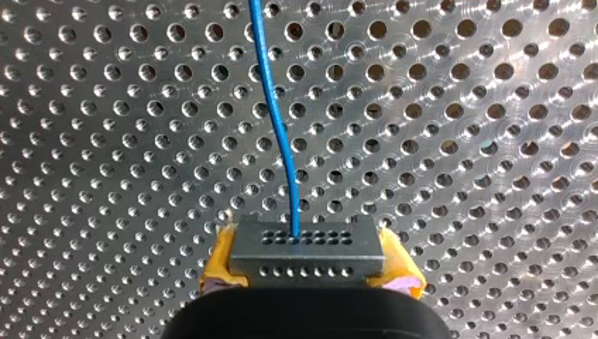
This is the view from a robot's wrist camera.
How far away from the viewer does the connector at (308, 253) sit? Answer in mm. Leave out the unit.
123
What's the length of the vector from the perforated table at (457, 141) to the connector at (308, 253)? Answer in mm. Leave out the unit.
137
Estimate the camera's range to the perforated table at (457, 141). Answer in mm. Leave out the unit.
225
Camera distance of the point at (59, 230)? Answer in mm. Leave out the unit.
298
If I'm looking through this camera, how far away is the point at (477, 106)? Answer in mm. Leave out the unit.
214
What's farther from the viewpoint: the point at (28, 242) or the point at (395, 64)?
point at (28, 242)
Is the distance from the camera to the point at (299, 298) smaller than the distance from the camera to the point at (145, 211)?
yep
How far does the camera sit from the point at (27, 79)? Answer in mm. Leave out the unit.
240
